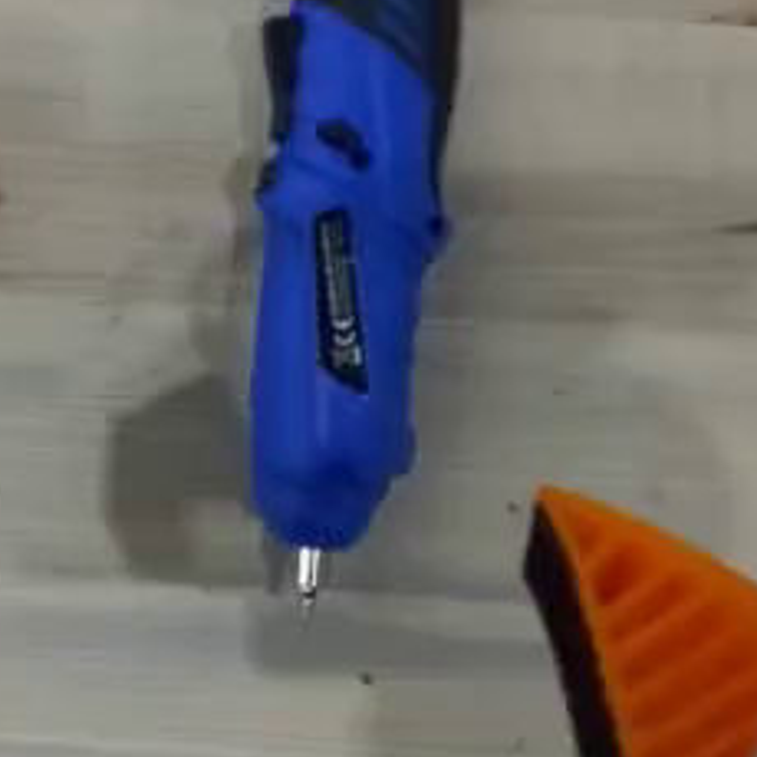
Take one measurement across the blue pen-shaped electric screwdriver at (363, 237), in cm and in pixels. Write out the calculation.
Real size ≈ 5.3 cm
Edge pixels: (266, 234), (447, 241)
Apparent size = √((447 − 266)² + (241 − 234)²) = 181 px
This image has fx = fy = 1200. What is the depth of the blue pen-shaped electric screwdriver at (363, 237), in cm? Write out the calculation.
Distance from the camera = focal length × real size / apparent size = 1200 × 5.3 / 181 = 35.1 cm
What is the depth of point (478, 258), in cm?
37.0
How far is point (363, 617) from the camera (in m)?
0.385
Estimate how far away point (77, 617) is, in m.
0.388
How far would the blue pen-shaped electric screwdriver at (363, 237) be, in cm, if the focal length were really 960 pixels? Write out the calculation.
Distance from the camera = focal length × real size / apparent size = 960 × 5.3 / 181 = 28.1 cm
